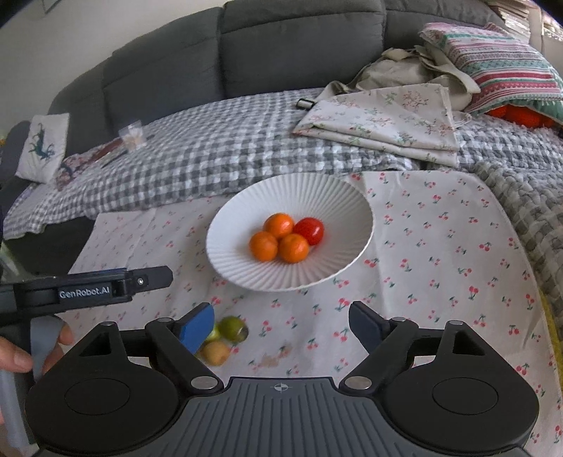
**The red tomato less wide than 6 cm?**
yes

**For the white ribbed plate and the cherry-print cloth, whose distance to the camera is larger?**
the white ribbed plate

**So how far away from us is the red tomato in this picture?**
32.1 cm

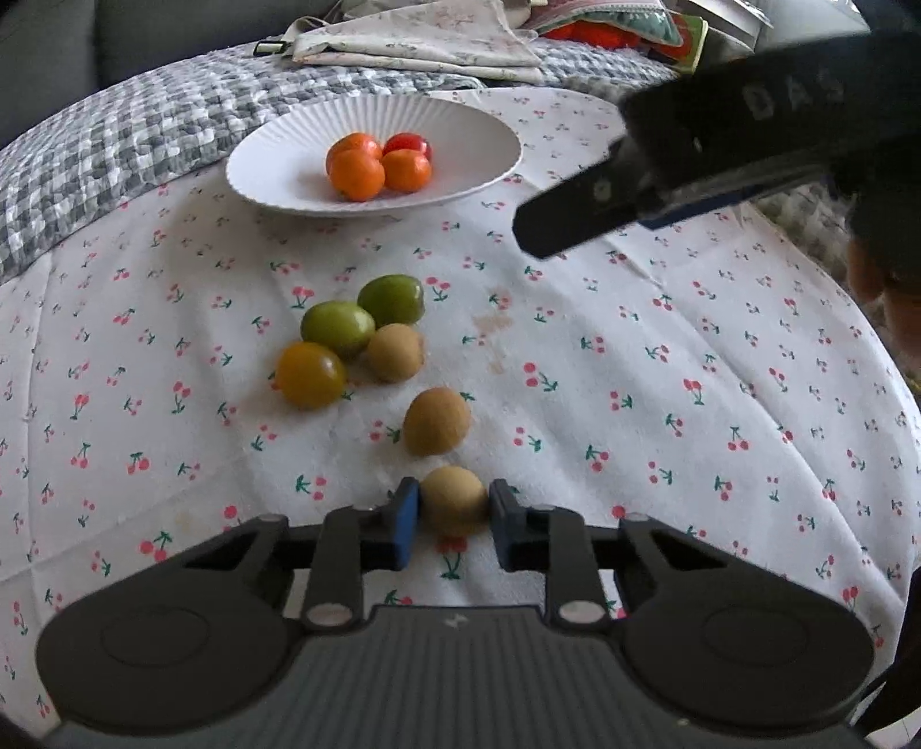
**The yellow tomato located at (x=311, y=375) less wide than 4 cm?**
yes

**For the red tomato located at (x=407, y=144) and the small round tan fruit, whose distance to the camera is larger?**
the red tomato

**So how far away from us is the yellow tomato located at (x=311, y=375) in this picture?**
17.6 cm

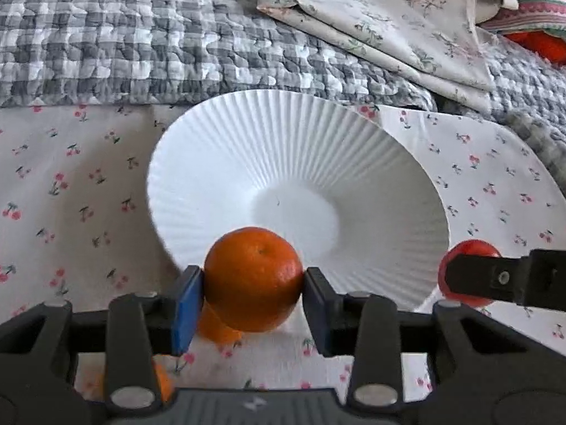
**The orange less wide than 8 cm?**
yes

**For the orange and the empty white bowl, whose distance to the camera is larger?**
the empty white bowl

